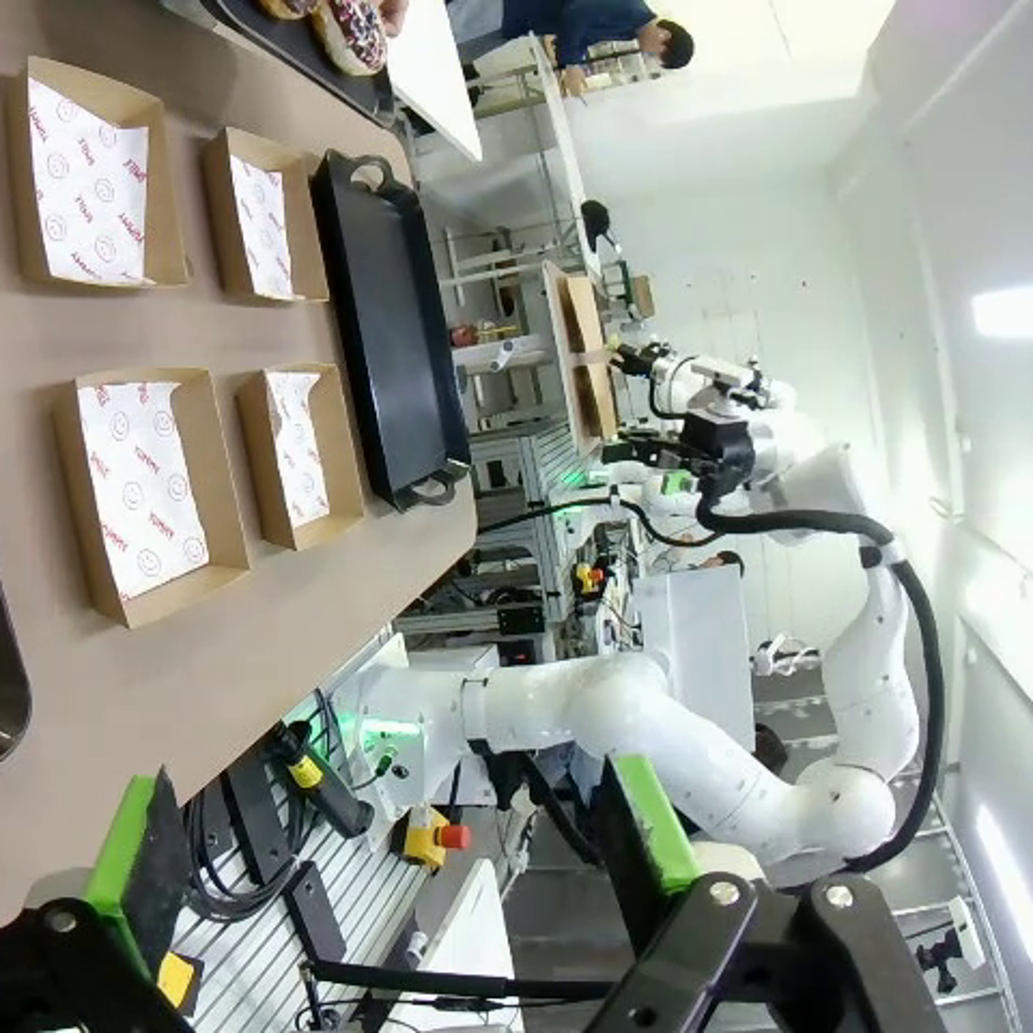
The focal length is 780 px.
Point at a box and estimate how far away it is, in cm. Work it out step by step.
Location: (192, 399)
Edge pixels: (127, 372), (175, 610)
Apparent span = √((175 - 127)² + (610 - 372)²) = 243 px
Actual span ≈ 15.5 cm
Distance = focal length · actual span / apparent span = 780 · 15.5 / 243 = 49.8 cm
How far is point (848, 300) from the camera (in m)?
4.006
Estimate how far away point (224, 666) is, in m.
0.534
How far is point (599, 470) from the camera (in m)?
2.774
